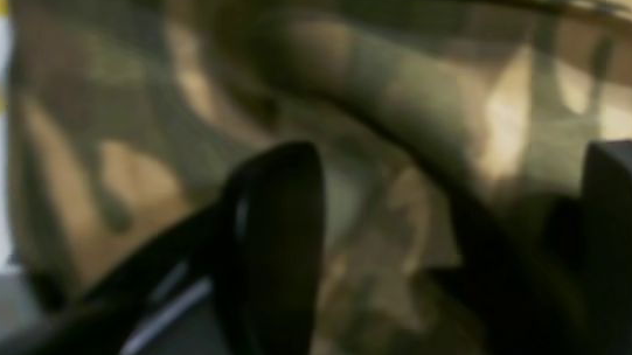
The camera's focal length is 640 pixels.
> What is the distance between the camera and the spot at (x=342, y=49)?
5.7 in
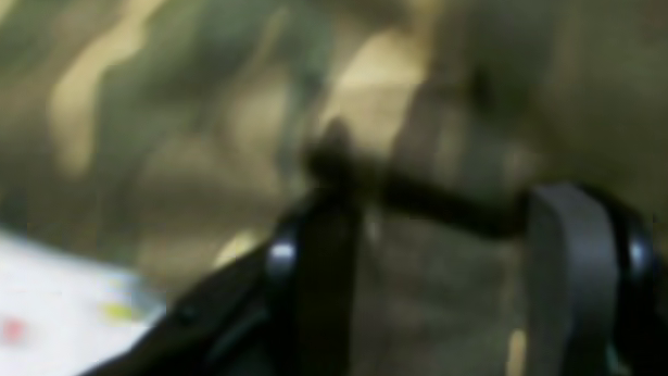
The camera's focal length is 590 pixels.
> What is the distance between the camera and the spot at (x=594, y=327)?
3.0 in
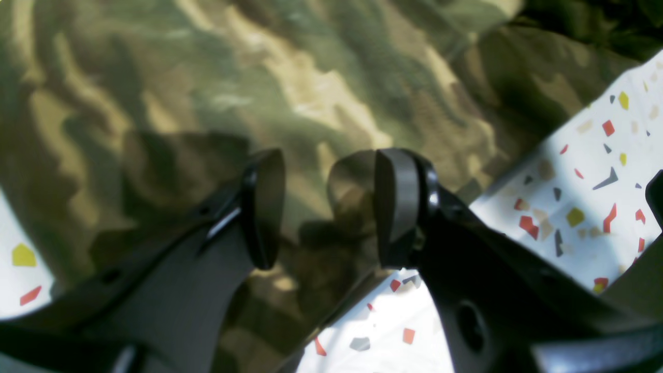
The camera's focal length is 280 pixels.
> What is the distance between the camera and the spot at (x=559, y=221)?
6.7 in
